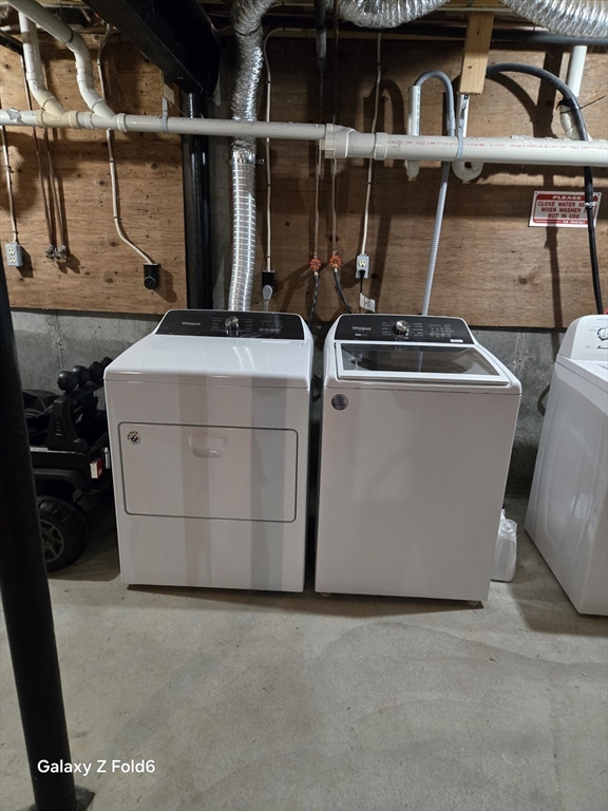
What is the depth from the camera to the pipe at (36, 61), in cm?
214.6
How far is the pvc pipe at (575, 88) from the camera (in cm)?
213.5
